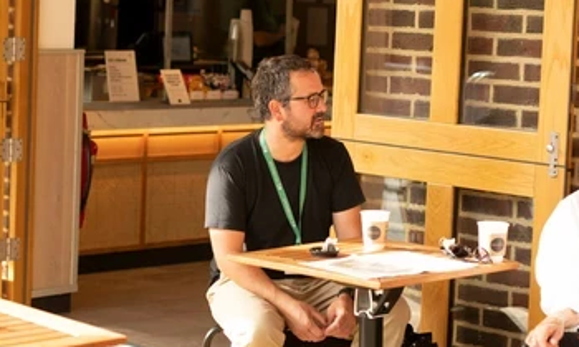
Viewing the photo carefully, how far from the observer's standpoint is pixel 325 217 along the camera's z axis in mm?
5503

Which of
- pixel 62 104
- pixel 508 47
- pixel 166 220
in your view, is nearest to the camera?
pixel 508 47

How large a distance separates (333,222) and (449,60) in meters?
0.71

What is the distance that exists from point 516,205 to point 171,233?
12.8 feet

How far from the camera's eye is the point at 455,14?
5.74 meters

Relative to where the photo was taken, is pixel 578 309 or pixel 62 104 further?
pixel 62 104

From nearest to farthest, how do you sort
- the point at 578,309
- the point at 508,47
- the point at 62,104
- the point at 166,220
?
the point at 578,309, the point at 508,47, the point at 62,104, the point at 166,220

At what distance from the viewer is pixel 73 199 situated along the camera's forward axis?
25.9 feet

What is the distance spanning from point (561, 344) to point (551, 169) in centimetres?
94

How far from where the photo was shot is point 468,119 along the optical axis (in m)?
5.74

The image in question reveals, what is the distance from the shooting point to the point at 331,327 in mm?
5244

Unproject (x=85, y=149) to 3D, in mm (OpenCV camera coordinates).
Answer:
(-1025, -119, 8205)

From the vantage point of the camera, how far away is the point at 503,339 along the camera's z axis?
573 cm

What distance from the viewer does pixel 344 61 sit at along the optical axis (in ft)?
19.8

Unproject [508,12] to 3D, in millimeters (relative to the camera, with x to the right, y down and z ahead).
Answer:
(743, -549, 5641)

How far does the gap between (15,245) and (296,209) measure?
2.46 m

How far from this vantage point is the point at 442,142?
5.77m

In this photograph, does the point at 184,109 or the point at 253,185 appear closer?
the point at 253,185

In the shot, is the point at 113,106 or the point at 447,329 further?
the point at 113,106

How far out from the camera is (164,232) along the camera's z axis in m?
9.20

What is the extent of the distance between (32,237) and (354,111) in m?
2.20

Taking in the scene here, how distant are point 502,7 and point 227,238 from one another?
1254 mm

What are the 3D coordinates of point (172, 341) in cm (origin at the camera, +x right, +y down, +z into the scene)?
(-51, 74, 725)
